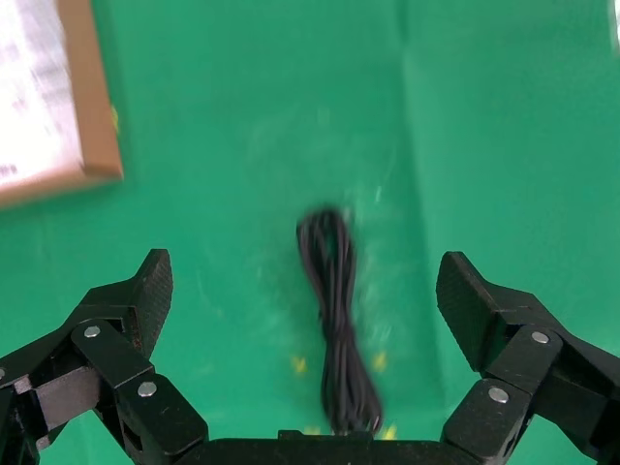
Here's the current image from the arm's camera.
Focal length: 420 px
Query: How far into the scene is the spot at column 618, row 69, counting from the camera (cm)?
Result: That's 28.8 cm.
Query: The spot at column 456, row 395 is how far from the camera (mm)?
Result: 320 mm.
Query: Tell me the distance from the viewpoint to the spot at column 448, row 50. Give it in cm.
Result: 30.2 cm, roughly.
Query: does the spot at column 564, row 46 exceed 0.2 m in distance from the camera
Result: Yep
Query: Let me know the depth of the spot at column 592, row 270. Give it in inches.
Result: It's roughly 11.8 in from the lens.
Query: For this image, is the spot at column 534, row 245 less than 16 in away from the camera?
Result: Yep
